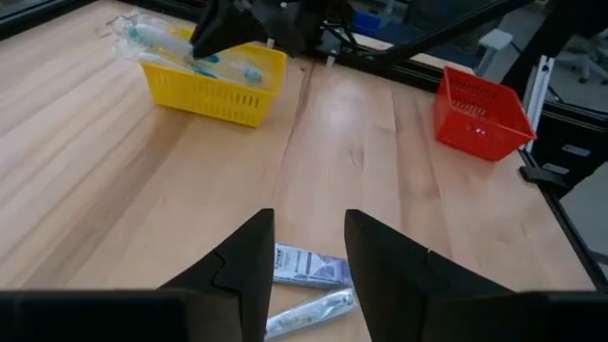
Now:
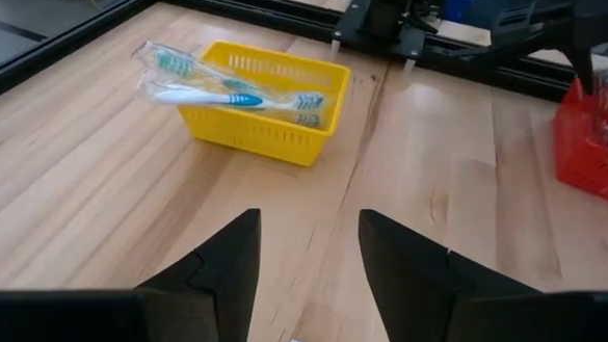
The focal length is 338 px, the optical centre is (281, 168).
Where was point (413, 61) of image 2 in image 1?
[333, 58]
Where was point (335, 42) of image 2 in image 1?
[270, 40]
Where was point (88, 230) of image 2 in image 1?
[68, 169]
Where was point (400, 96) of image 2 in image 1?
[324, 83]
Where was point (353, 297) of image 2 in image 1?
[299, 212]
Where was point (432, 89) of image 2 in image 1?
[348, 80]
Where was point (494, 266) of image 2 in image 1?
[396, 192]
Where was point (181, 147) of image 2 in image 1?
[145, 111]
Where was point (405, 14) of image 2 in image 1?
[325, 21]
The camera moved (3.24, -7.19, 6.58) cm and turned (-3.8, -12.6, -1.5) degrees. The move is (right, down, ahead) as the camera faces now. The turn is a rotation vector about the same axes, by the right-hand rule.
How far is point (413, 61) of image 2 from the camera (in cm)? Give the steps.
In image 1: (333, 58)
Lens distortion: small
Without the rotation = (333, 58) rotated by (3.8, 12.6, 1.5) degrees = (419, 27)
Parallax in y = 27 - 61 = -34 px
Pixels from centre = 27 - 168 = -141 px
Depth = (focal length × move down - pixels from centre × move ahead) / parallax = (338 × (-7.19) - (-141) × 6.58) / (-34) = (-2430.22 - (-927.78)) / (-34) = -1502.44 / (-34) = 44.2 cm
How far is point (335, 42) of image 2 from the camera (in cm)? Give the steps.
In image 1: (270, 40)
Lens distortion: small
Without the rotation = (270, 40) rotated by (3.8, 12.6, 1.5) degrees = (350, 12)
Parallax in y = 12 - 42 = -30 px
Pixels from centre = 12 - 168 = -156 px
Depth = (focal length × move down - pixels from centre × move ahead) / parallax = (338 × (-7.19) - (-156) × 6.58) / (-30) = (-2430.22 - (-1026.48)) / (-30) = -1403.74 / (-30) = 46.8 cm
